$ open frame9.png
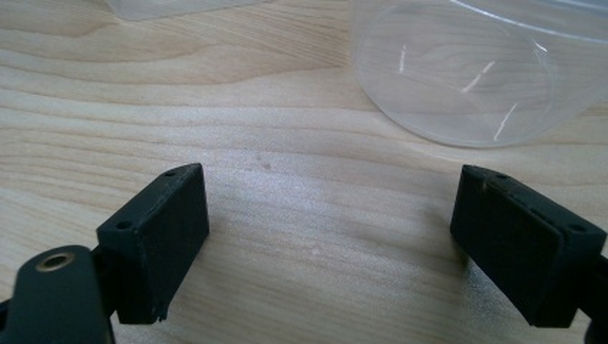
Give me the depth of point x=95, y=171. About 4.4 in
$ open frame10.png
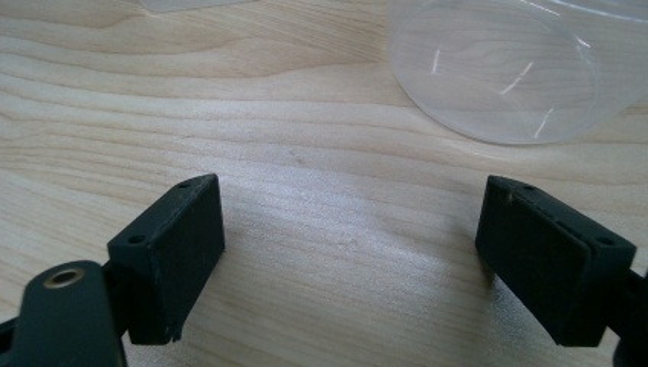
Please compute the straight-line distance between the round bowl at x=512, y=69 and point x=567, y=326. About 4.3 in
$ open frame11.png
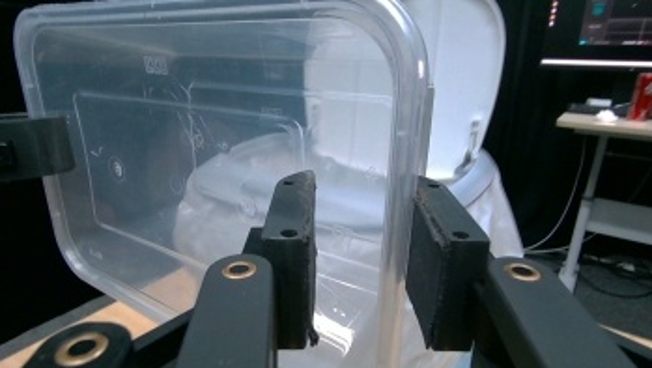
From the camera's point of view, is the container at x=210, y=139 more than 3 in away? Yes
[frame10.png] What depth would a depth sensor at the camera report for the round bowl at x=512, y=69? About 5.3 in
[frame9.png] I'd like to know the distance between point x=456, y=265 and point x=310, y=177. About 2.2 in
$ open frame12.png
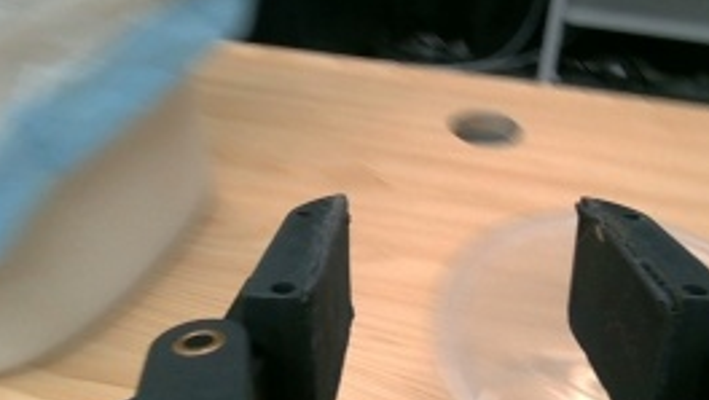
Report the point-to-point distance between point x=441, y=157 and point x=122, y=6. About 8.5 in
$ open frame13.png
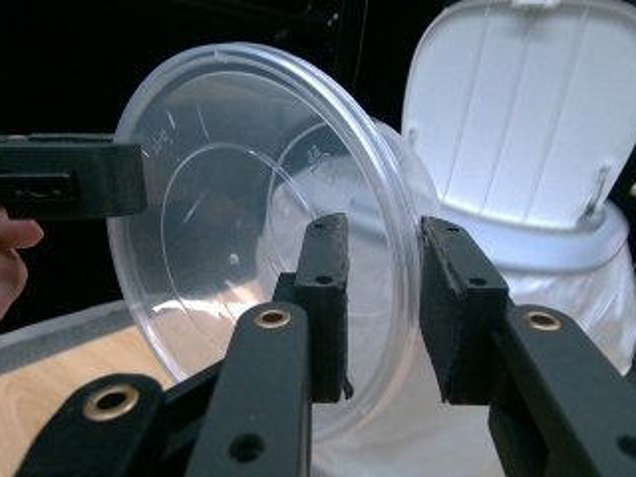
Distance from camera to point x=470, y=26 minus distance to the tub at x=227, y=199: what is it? About 5.8 in
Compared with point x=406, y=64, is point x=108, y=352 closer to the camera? Yes
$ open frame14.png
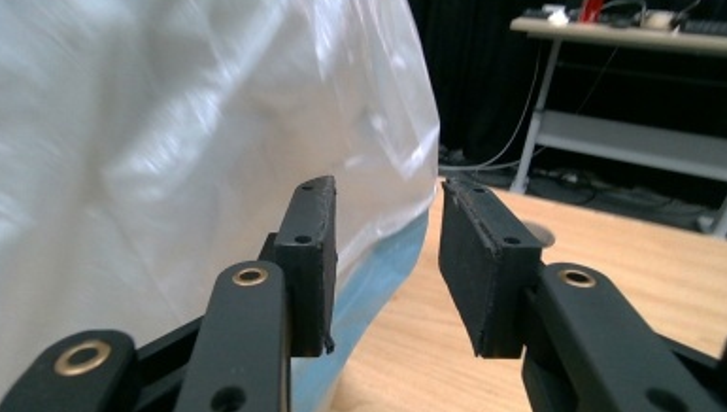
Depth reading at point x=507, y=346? About 3.2 in
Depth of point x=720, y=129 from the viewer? About 57.7 in
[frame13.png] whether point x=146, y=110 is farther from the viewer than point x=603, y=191 No
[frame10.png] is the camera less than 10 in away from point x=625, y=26 Yes
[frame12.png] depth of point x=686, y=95 About 67.8 in
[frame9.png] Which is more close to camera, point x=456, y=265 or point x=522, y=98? Point x=456, y=265
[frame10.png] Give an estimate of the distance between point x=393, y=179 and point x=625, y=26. About 5.4 in
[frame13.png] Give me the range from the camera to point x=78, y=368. About 17.9 in
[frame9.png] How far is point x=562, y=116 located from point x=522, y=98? About 0.6 in
